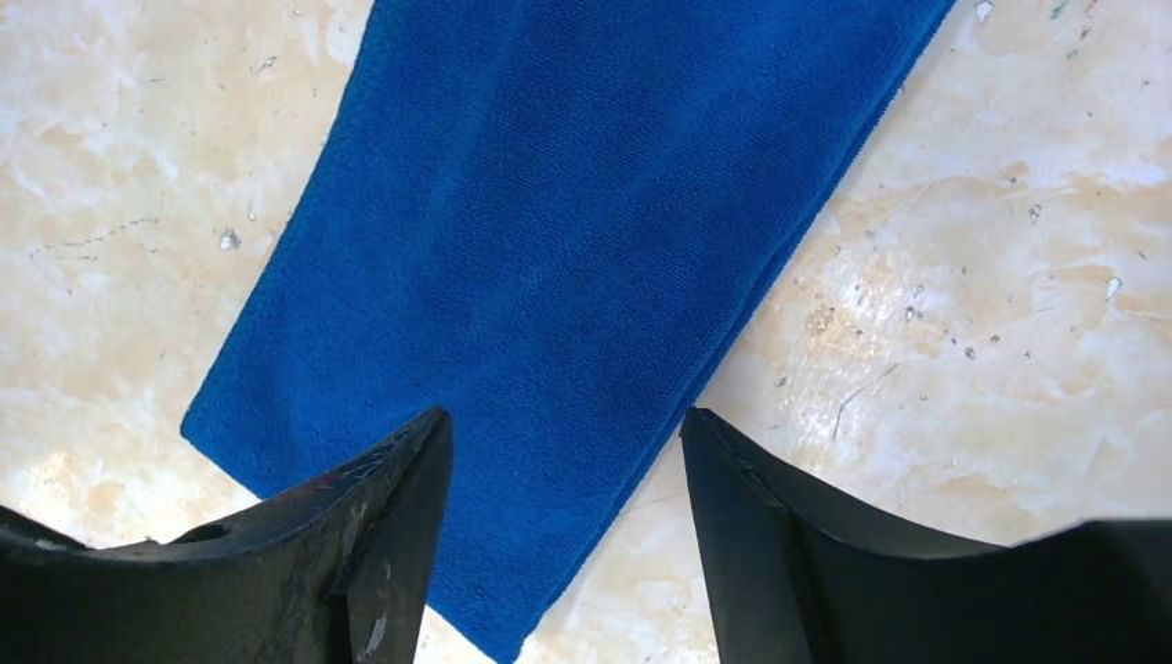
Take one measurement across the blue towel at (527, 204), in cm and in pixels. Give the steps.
Actual size ≈ 15.0 cm
Edges: (348, 87), (733, 338)
Apparent size = √((733 - 348)² + (338 - 87)²) = 460 px
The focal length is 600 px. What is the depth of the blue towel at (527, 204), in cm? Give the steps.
Distance = focal length · actual size / apparent size = 600 · 15.0 / 460 = 19.6 cm
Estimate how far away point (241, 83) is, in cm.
20.8
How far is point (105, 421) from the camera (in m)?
0.255
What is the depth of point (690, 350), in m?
0.193
